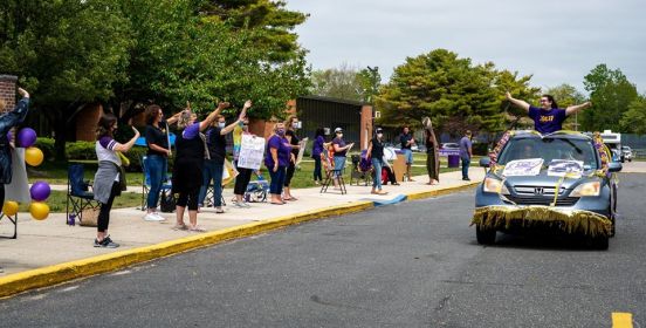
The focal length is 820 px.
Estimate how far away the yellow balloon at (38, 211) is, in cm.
866.4
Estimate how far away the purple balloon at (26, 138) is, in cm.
875.0
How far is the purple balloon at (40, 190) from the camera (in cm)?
873.4
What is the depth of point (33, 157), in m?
8.85
